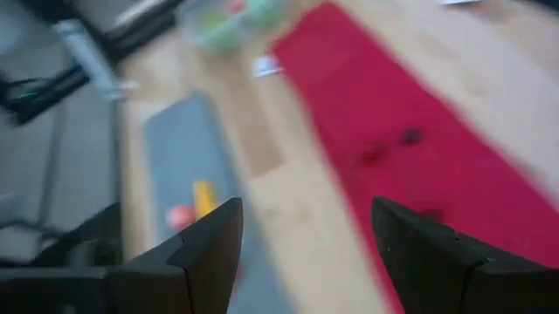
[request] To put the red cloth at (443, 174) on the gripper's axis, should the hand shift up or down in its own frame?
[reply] down
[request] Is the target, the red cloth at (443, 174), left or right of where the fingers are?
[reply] right
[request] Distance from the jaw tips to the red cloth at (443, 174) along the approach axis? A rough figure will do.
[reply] 5 in
